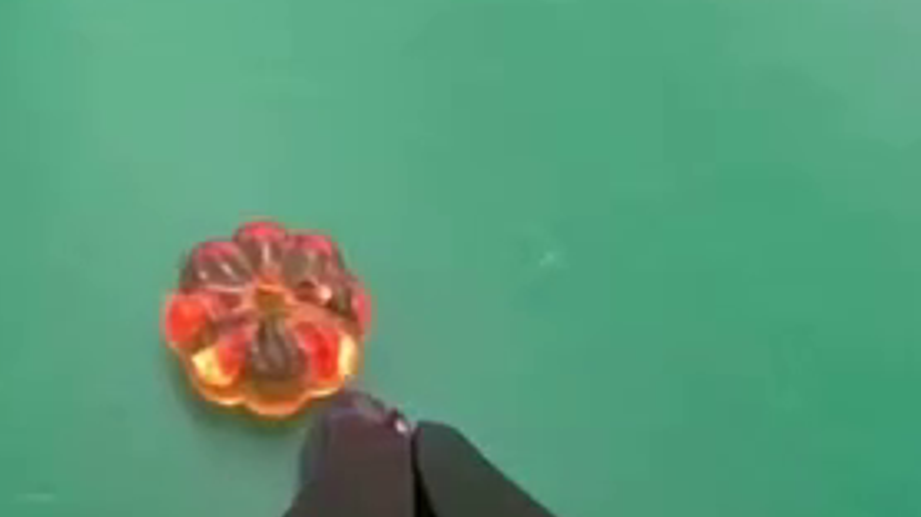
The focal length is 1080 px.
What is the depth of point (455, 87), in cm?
16.1
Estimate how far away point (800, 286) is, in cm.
14.6
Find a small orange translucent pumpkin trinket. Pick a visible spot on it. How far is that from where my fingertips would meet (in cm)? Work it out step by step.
Where the fingertips would meet: at (407, 471), depth ≈ 10.9 cm
Small orange translucent pumpkin trinket: at (266, 316), depth ≈ 13.3 cm
Forward = object depth − fingertip depth = 13.3 − 10.9 = 2.4 cm
Right of the fingertips ≈ -1.5 cm
Down from the fingertips ≈ -1.5 cm
Distance = √(forward² + right² + down²) = √(2.4² + (-1.5)² + (-1.5)²) = 3.2 cm
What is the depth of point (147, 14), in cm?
16.5
